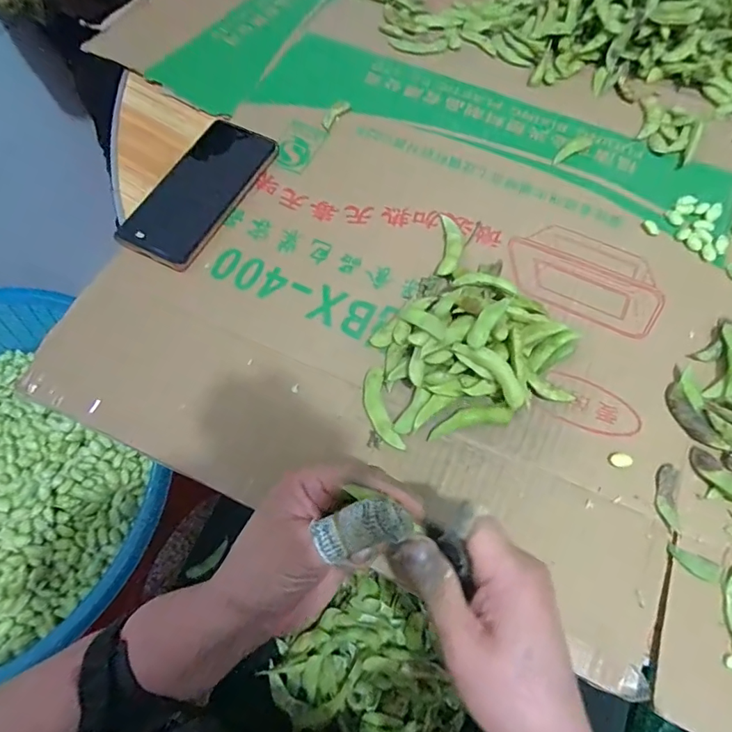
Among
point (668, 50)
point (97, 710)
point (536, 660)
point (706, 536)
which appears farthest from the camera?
point (668, 50)

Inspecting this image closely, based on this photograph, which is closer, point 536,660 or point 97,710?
point 536,660

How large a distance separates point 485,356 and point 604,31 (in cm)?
41.5

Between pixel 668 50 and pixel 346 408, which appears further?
pixel 668 50

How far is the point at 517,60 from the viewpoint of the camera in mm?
546

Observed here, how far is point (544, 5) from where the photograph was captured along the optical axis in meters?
0.550

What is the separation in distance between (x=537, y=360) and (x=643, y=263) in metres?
0.151

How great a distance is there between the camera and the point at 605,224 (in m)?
0.461

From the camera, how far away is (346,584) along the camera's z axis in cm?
52.8

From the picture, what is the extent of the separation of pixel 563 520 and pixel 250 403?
246 millimetres

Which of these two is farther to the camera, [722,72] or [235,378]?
[722,72]

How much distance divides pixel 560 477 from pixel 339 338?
0.202 metres

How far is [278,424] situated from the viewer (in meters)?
0.371

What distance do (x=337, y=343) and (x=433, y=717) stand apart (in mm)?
364

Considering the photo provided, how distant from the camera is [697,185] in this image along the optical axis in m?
0.478

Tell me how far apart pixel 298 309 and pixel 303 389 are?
0.248ft

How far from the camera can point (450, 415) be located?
376 mm

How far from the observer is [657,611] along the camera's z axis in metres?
0.328

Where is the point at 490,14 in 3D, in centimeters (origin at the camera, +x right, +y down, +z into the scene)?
(14.5, -40.6, 56.8)

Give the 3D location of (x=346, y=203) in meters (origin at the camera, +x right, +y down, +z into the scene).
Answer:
(-0.018, -0.153, 0.462)

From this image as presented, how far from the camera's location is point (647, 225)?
0.454m

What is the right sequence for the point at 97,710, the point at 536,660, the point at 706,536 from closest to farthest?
the point at 536,660 < the point at 97,710 < the point at 706,536

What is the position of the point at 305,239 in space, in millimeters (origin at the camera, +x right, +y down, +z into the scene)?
(-55, -115, 447)
